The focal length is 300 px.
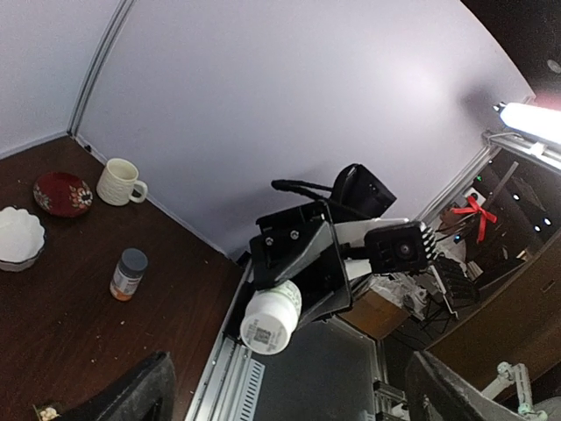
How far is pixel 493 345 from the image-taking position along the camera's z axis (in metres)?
2.122

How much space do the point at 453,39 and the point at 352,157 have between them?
41.8 centimetres

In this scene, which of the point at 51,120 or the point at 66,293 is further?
the point at 51,120

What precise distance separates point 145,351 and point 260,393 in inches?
10.03

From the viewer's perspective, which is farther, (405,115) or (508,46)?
(508,46)

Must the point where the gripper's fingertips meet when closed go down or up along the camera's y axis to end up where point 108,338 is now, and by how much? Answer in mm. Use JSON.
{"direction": "down", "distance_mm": 163}

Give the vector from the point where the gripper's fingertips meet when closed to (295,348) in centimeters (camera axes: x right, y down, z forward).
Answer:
(1.8, 28.6, 63.0)

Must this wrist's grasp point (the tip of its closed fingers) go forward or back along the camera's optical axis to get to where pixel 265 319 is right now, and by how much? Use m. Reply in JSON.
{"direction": "forward", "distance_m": 0.044}

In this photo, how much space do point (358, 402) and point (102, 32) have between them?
126.4 cm

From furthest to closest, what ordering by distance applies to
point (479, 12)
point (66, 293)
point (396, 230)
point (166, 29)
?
point (479, 12) > point (166, 29) > point (66, 293) > point (396, 230)

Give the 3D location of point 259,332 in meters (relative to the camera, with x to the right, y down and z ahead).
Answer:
(-0.014, 0.056, 0.138)

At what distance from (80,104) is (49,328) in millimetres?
691

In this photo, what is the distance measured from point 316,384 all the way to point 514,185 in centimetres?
485.6

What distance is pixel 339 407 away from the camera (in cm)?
64.1

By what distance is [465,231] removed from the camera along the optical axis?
56.4cm

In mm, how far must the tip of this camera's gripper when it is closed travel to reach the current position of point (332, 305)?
119

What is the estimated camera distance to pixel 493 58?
1.848 ft

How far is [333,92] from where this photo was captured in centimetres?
67.0

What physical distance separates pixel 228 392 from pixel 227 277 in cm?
32.3

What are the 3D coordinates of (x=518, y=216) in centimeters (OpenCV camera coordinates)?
(330.5, -4.3, 336.9)

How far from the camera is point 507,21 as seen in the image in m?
1.581

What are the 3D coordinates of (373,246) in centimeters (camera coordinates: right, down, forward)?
(6.5, 2.1, 21.9)

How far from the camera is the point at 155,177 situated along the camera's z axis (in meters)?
0.821

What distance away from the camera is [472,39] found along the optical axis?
1.818 feet

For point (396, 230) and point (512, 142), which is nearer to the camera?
point (396, 230)

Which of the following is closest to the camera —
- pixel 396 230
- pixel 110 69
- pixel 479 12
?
pixel 396 230

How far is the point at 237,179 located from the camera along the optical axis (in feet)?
2.606
